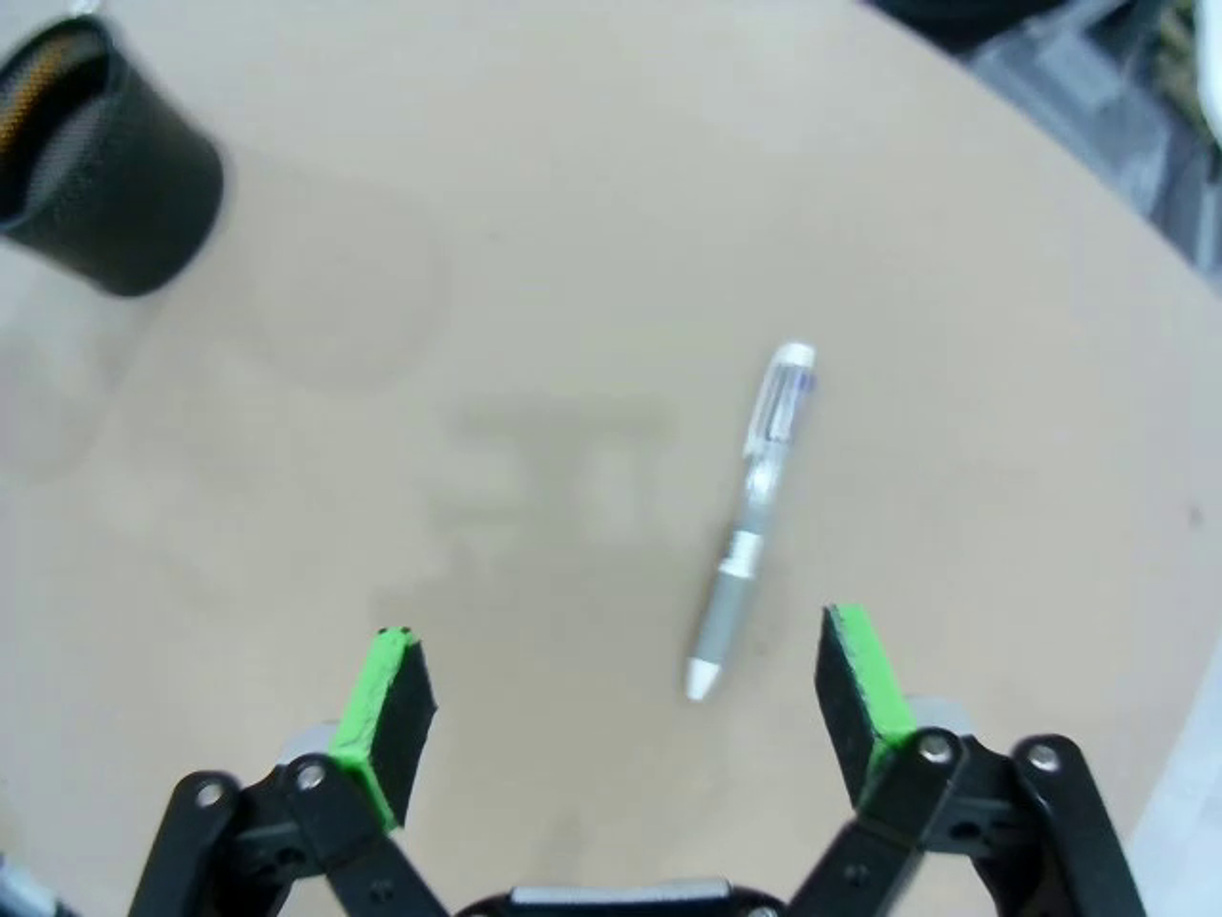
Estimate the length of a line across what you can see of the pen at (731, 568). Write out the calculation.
Real size ~ 14.9 cm
Endpoints: (692, 700), (799, 343)
Size in the image = sqrt((799 - 692)**2 + (700 - 343)**2) = 373 px
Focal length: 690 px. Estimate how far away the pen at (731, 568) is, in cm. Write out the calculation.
Depth = focal length * real size / size in the image = 690 * 14.9 / 373 = 27.6 cm
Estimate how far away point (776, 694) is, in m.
0.27
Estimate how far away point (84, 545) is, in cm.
23.2
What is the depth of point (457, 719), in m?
0.25
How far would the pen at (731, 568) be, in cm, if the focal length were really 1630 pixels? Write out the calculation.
Depth = focal length * real size / size in the image = 1630 * 14.9 / 373 = 65.1 cm
